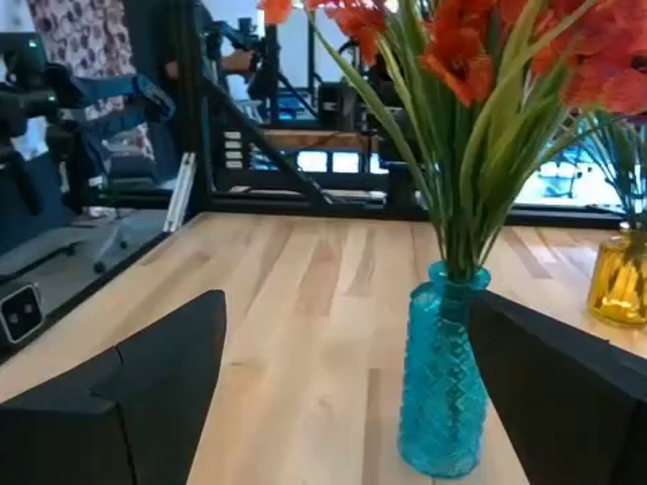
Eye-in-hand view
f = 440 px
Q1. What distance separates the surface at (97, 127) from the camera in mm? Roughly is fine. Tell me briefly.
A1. It's roughly 790 mm from the lens.

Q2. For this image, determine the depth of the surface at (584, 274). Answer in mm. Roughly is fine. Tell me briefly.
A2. The surface at (584, 274) sits about 551 mm away.

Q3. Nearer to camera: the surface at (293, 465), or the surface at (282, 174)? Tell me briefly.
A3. The surface at (293, 465), by the look of it.

